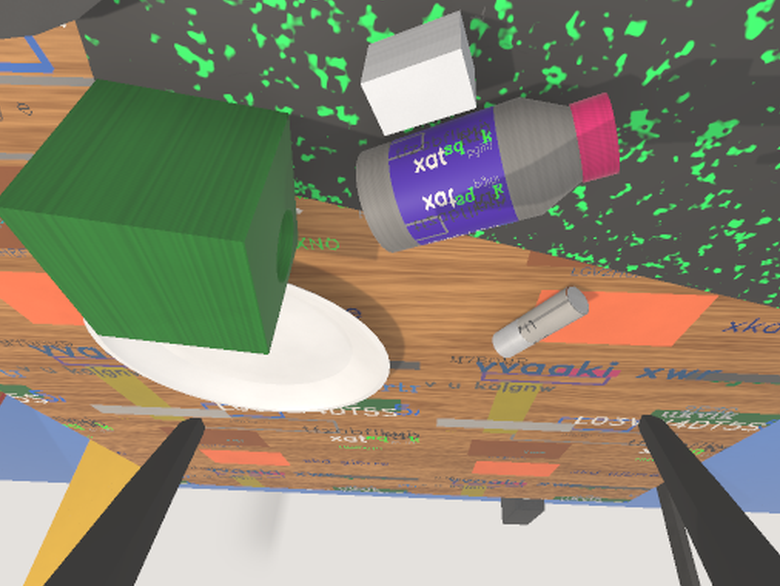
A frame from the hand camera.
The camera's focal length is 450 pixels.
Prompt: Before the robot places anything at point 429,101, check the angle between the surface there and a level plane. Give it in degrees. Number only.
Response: 0

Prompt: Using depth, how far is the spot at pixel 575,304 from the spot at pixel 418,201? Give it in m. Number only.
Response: 0.145

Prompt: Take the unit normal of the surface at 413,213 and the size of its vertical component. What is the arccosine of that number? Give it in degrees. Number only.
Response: 18

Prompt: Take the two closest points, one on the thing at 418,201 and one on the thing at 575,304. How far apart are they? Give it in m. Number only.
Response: 0.094

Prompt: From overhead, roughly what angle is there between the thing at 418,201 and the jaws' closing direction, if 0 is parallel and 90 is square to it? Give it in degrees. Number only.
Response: 22

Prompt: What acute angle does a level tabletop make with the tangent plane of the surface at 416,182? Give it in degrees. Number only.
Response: 46

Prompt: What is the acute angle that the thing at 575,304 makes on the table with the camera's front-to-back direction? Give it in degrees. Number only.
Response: 26

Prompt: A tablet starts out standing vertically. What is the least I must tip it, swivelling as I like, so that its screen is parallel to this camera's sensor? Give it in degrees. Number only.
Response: 37

